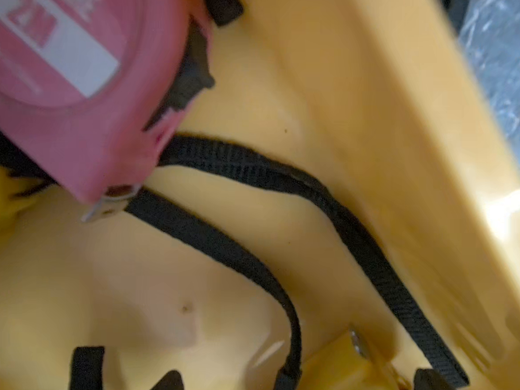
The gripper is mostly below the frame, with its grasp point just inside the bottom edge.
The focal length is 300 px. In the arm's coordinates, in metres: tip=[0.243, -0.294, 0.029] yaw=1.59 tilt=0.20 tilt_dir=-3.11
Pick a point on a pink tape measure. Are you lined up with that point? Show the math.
Pink tape measure: at (71, 49)
Going straight down, the gripper lands at: (296, 389)
Offset right in the picture: about -0.046 m
Offset up in the picture: about 0.090 m
Picture right, in the arm's axes = (cos(yaw), sin(yaw)) = (cos(1.59), sin(1.59)) = (-0.019, 1.000)
Picture up, in the arm's axes = (-sin(yaw), cos(yaw)) = (-1.000, -0.019)
Move = offset right * picture right + offset up * picture up = -0.046 * (-0.019, 1.000) + 0.090 * (-1.000, -0.019) = (-0.089, -0.048) m
Target = tip + move = (0.243, -0.294) + (-0.089, -0.048) = (0.154, -0.342) m
Length of the move = sqrt((-0.089)^2 + (-0.048)^2) = 0.101 m
Lined up (within 0.02 m)? 0.101 >= 0.02, so no
